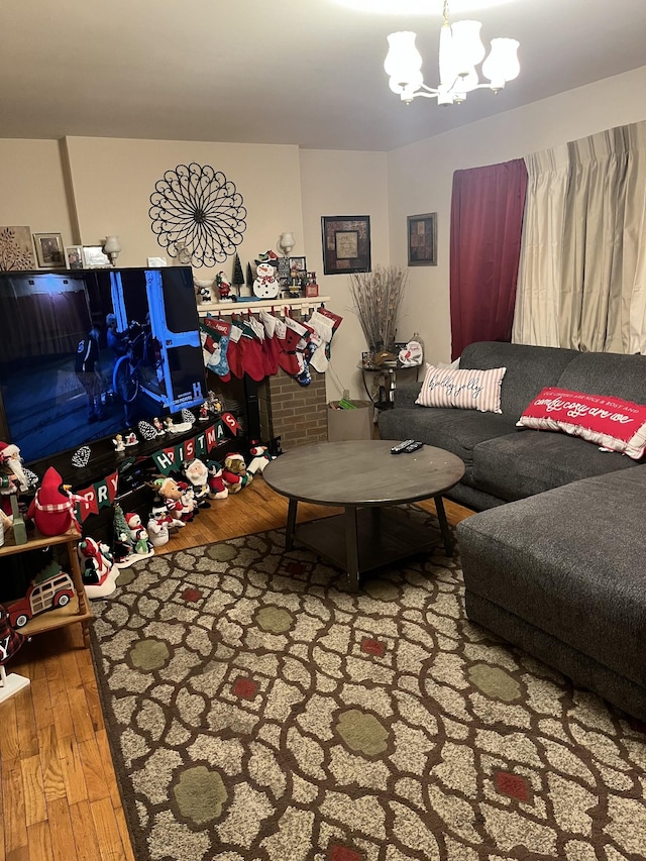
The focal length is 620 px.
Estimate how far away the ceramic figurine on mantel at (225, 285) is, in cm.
430.5
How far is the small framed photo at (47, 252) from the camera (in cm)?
396.1
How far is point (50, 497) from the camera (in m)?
2.205
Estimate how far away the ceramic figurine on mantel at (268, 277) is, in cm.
442.6
